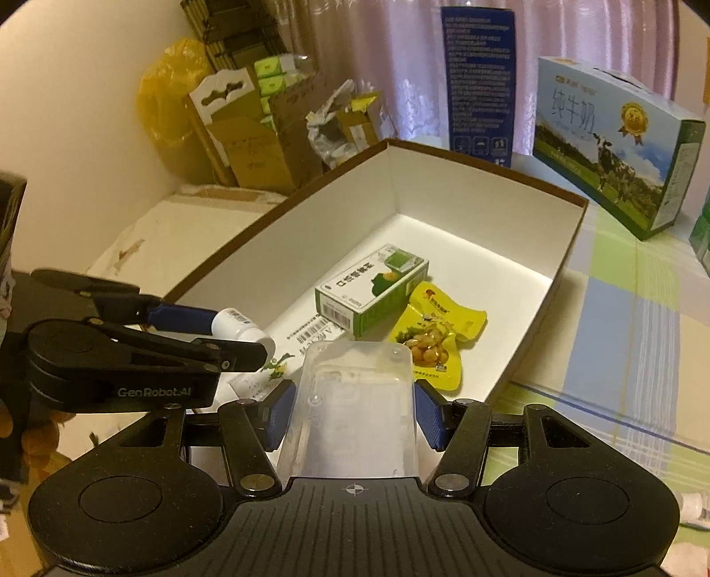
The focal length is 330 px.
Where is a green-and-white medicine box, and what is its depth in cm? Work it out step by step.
Location: (373, 289)
Endpoints: (358, 262), (390, 315)
Size in pixels = √((390 - 358)² + (315 - 262)²) = 62 px
Real size ≈ 5.9 cm
Depth = focal length × real size / size in pixels = 330 × 5.9 / 62 = 31.4 cm
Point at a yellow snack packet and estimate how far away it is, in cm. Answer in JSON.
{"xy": [432, 321], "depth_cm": 29.2}
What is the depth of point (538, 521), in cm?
4.2
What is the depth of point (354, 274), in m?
0.305
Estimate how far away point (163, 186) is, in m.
1.287
